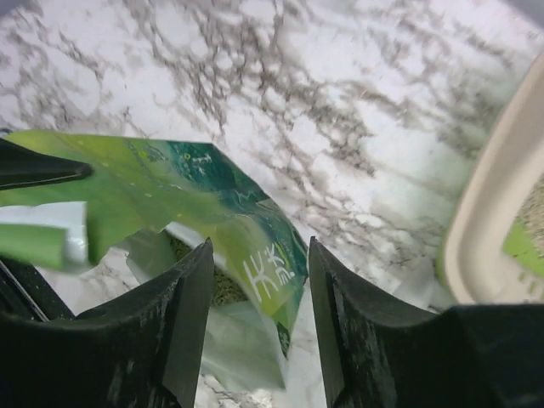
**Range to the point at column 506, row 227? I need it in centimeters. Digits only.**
29.8

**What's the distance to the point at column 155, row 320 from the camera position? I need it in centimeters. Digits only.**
7.7

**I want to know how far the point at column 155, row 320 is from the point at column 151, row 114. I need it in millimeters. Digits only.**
423

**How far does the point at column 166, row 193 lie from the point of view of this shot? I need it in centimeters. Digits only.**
20.4

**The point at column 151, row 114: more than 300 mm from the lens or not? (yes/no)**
yes

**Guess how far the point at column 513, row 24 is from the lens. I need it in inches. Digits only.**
18.4

